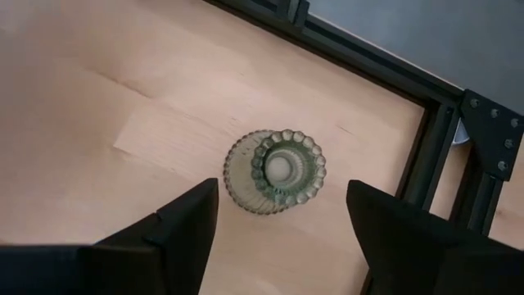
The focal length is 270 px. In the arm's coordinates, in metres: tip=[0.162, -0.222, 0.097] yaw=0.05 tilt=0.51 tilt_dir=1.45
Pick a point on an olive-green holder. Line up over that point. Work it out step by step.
Olive-green holder: pixel (275, 170)
Where the gripper would land: (277, 191)
Error right in the picture ≈ 0.000 m
Error up in the picture ≈ 0.010 m
Picture right, in the arm's axes = (cos(yaw), sin(yaw)) = (cos(0.05), sin(0.05)) = (0.999, 0.050)
Picture up, in the arm's axes = (-sin(yaw), cos(yaw)) = (-0.050, 0.999)
Move = error right × picture right + error up × picture up = 0.000 × (0.999, 0.050) + 0.010 × (-0.050, 0.999) = (-0.001, 0.010) m
Target = tip + move = (0.162, -0.222) + (-0.001, 0.010) = (0.161, -0.212) m
Length of the move = √((-0.001)² + 0.010²) = 0.010 m
Lined up to begin with (within 0.02 m)? 0.010 < 0.02, so yes
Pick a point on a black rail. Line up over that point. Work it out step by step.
Black rail: pixel (426, 164)
Where the gripper would land: (277, 191)
Error right in the picture ≈ 0.140 m
Error up in the picture ≈ 0.022 m
Picture right, in the arm's axes = (cos(yaw), sin(yaw)) = (cos(0.05), sin(0.05)) = (0.999, 0.050)
Picture up, in the arm's axes = (-sin(yaw), cos(yaw)) = (-0.050, 0.999)
Move = error right × picture right + error up × picture up = 0.140 × (0.999, 0.050) + 0.022 × (-0.050, 0.999) = (0.139, 0.029) m
Target = tip + move = (0.162, -0.222) + (0.139, 0.029) = (0.301, -0.193) m
Length of the move = √(0.139² + 0.029²) = 0.142 m
Lined up to begin with (within 0.02 m)? 0.142 ≥ 0.02, so no
